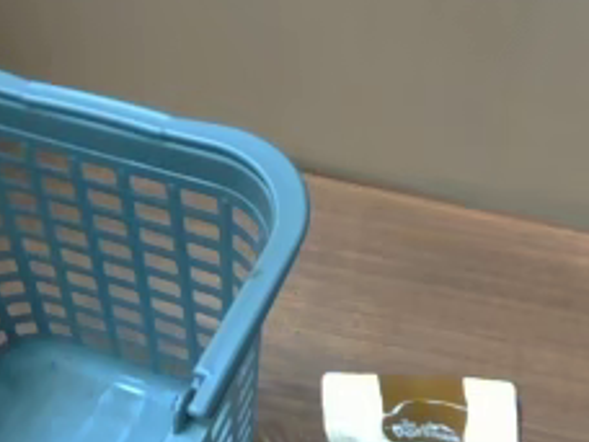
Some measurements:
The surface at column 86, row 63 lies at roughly 86 centimetres from the camera.
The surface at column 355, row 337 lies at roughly 72 centimetres from the camera.
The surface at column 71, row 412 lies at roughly 64 centimetres from the camera.
